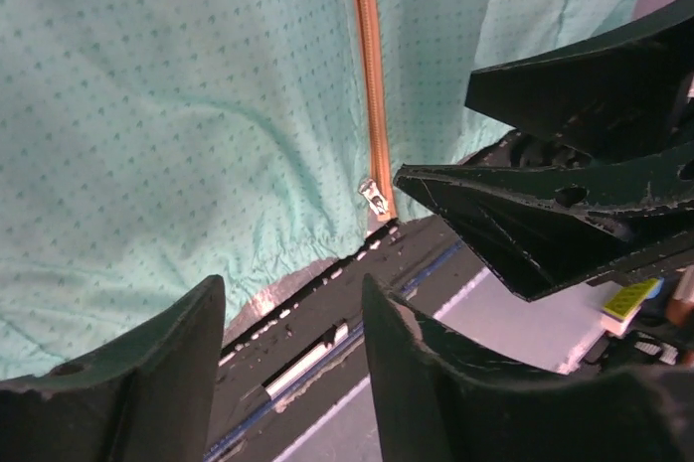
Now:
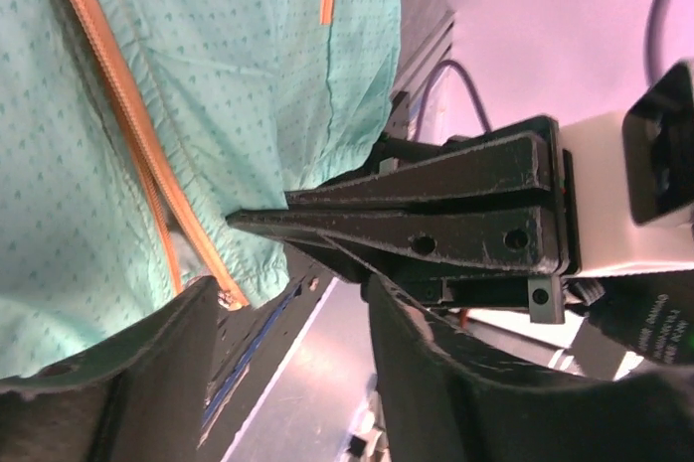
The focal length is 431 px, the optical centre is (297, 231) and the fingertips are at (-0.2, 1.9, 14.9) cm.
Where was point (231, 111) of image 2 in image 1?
[458, 44]
